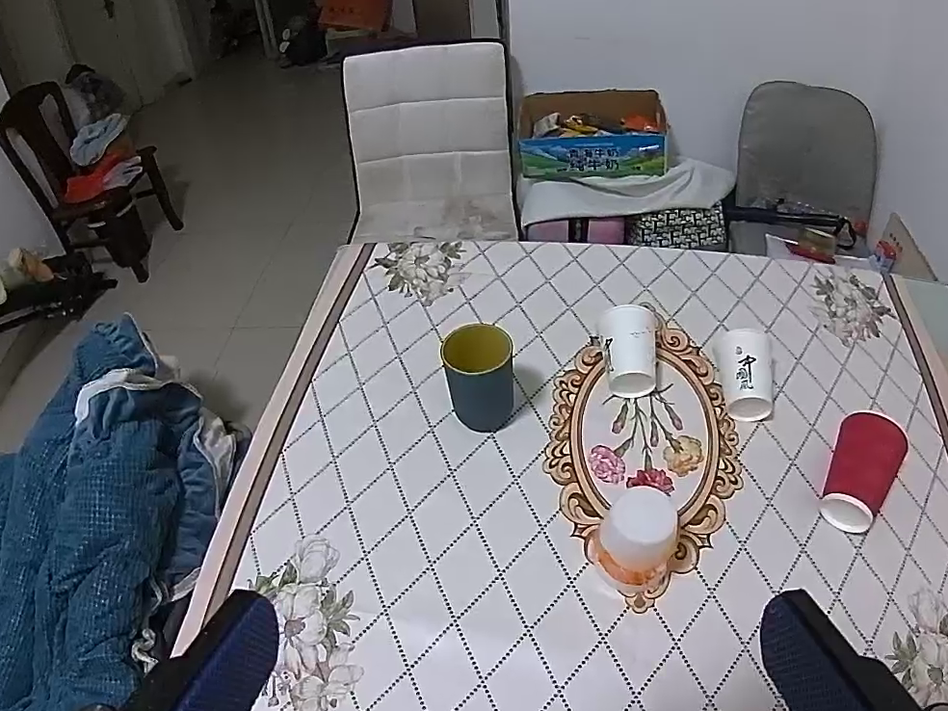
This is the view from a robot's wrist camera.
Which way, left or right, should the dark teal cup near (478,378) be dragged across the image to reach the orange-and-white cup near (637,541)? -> right
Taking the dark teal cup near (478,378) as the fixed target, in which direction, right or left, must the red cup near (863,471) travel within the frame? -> left
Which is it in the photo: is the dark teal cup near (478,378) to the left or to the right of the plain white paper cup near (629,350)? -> left
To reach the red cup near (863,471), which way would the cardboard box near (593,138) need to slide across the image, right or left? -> right
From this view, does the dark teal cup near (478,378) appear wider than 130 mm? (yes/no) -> No.
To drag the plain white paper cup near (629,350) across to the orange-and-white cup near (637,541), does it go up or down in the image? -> down
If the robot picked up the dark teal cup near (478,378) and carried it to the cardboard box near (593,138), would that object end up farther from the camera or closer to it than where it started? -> farther
